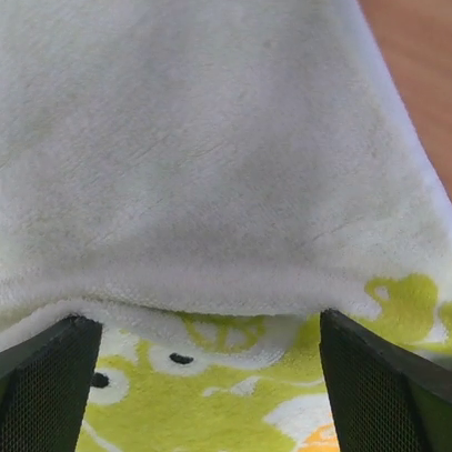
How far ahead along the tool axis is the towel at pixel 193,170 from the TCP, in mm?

Approximately 13 mm

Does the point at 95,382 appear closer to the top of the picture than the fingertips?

No

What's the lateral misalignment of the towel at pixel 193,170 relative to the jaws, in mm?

Left by 4 mm

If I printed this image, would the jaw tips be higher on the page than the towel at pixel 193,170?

No

